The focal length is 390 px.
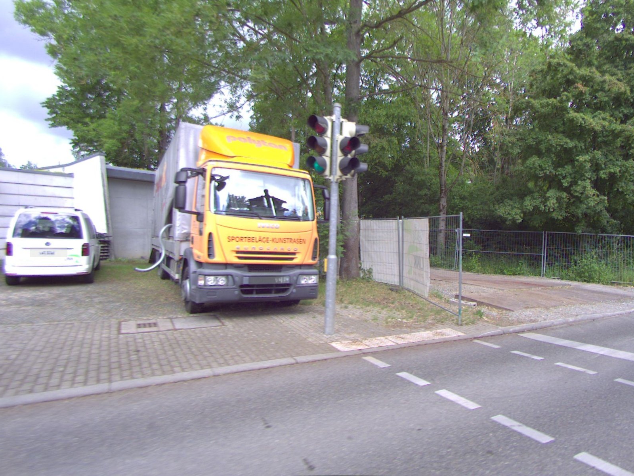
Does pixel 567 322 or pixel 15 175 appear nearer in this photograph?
pixel 567 322

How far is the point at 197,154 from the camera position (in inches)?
300

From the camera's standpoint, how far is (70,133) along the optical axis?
24.5m

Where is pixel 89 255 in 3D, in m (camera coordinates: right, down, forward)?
(-5.73, 0.42, 10.27)

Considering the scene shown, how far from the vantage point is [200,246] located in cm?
650

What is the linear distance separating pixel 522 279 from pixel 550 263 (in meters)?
4.84

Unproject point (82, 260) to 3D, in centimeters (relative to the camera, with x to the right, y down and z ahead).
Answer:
(-572, 54, 995)

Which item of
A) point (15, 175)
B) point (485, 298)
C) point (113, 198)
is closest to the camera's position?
point (485, 298)

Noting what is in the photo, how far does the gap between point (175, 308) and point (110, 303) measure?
53.8 inches

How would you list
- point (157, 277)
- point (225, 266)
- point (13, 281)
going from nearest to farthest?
1. point (225, 266)
2. point (13, 281)
3. point (157, 277)

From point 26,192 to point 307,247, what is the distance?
521 inches

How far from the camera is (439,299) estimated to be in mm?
9647

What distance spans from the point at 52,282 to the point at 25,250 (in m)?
0.95

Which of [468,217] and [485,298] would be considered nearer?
[485,298]

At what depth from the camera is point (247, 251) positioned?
6.60 m

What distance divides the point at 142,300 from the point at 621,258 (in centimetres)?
1949

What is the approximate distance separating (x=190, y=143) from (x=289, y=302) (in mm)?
3653

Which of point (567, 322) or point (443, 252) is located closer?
point (567, 322)

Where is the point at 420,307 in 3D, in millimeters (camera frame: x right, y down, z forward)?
(2157, 1387, 7961)

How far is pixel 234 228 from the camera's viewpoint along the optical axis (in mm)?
6545

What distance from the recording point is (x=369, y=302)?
8.49 metres

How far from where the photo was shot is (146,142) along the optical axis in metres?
26.5

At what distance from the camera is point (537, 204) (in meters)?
13.9
